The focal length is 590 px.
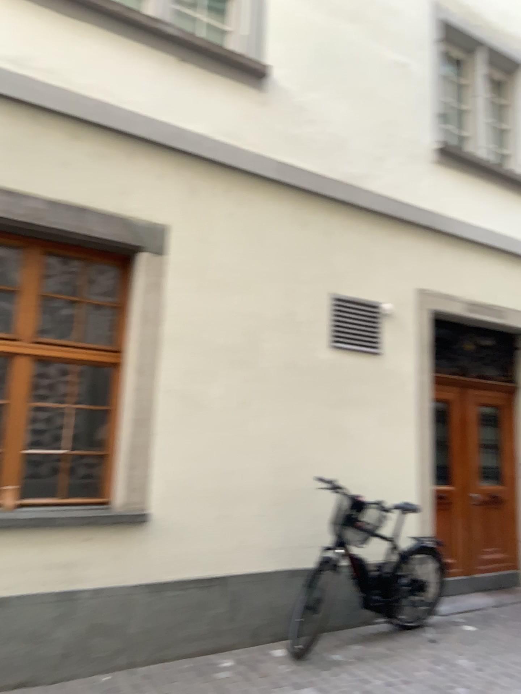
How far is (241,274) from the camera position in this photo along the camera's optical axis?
4734 mm

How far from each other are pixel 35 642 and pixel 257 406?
7.16 ft

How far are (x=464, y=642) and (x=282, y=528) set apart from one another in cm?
162

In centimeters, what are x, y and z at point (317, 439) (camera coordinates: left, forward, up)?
(-47, 492, -79)

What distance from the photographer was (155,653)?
3.95 metres

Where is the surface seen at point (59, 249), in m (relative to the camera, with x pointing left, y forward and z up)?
(1.50, 4.37, 0.71)

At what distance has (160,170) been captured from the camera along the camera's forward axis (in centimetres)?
445

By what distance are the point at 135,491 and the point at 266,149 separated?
291cm

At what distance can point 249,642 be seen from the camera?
432 cm

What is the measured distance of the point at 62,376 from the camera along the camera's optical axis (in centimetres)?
412

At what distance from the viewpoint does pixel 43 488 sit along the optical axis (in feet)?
13.1

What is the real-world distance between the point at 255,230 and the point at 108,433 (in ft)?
6.60

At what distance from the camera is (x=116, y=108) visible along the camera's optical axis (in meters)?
4.23

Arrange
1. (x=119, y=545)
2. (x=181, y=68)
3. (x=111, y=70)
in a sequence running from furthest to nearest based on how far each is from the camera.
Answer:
1. (x=181, y=68)
2. (x=111, y=70)
3. (x=119, y=545)

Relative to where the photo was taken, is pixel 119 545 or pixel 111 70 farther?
pixel 111 70

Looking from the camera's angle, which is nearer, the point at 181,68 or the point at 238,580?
the point at 238,580

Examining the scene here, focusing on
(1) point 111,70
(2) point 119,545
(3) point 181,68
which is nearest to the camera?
(2) point 119,545

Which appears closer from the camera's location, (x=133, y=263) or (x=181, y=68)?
(x=133, y=263)

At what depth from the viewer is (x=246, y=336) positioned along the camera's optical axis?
15.4ft

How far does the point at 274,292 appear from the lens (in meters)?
4.87

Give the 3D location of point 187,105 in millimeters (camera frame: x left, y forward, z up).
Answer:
(589, 4645, 1898)

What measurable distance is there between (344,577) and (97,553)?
191cm

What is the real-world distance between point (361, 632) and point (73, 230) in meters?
3.78
